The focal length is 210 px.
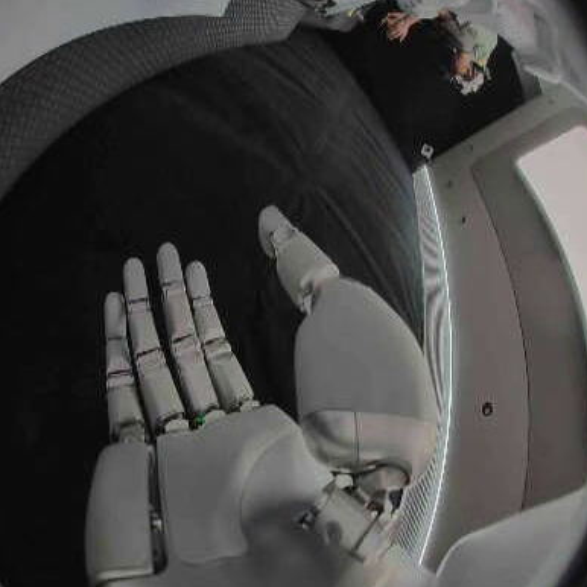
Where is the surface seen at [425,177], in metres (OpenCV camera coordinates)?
(2.078, -1.395, 2.669)

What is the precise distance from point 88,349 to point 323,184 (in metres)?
0.927

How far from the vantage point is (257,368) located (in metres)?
0.484

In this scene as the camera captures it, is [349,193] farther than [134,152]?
Yes

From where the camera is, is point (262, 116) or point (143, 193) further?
point (262, 116)

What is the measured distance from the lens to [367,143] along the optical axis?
4.903ft

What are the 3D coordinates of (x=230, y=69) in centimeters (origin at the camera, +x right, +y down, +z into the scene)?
(-24.7, -80.6, 67.2)

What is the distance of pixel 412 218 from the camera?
189.4 cm

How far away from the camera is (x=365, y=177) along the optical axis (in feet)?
4.052

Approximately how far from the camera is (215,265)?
0.469 metres

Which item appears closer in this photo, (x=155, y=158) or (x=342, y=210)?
(x=155, y=158)

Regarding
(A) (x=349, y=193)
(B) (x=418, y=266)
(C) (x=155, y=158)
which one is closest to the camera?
(C) (x=155, y=158)

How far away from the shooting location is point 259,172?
63.3cm

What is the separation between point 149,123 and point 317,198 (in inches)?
25.17

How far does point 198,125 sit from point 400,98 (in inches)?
120.26

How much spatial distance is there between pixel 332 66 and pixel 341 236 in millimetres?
1935

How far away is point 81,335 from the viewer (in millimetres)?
249

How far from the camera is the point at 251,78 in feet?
2.435

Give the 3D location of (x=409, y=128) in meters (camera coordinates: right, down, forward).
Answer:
(1.811, -1.922, 2.461)

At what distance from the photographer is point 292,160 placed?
76.4 centimetres

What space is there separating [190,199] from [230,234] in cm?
12.9

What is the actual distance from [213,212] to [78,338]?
1.319ft

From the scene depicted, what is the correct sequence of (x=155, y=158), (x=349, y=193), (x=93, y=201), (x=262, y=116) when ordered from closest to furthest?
(x=93, y=201) → (x=155, y=158) → (x=262, y=116) → (x=349, y=193)
